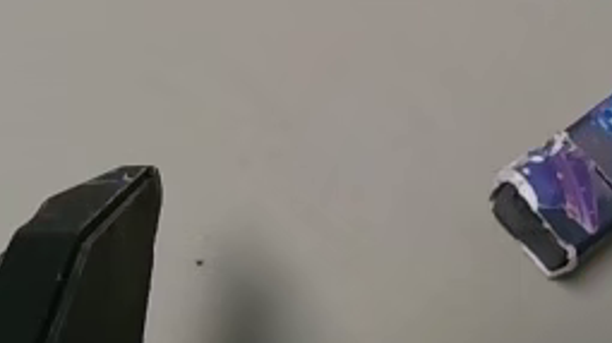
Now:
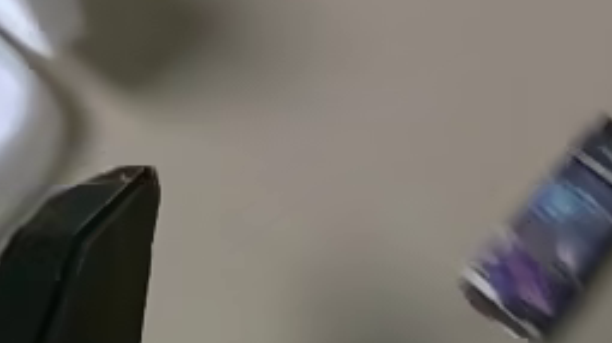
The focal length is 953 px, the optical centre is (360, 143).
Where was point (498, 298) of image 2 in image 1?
[540, 210]
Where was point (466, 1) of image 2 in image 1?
out of view
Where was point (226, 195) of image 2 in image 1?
[241, 40]
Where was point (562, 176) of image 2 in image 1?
out of view
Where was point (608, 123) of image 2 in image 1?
out of view
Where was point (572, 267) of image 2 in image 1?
out of view
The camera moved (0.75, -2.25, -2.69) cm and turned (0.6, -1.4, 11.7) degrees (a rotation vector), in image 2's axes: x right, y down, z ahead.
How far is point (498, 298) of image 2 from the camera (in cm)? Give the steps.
In image 1: (540, 210)
Lens distortion: small
With the camera's turn undone = (540, 210) rotated by (-0.6, 1.4, -11.7) degrees = (575, 180)
Shift in y = 180 - 298 = -118 px
Pixels from centre = 180 - 143 = 37 px
Depth = (focal length · move down - pixels from centre · move ahead) / shift = (953 · (-2.25) - 37 · (-2.69)) / (-118) = (-2144.25 - (-99.53)) / (-118) = -2044.72 / (-118) = 17.3 cm
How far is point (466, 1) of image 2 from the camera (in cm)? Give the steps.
In image 1: out of view, so can't triangulate
Depth by eye ≈ 20.6 cm
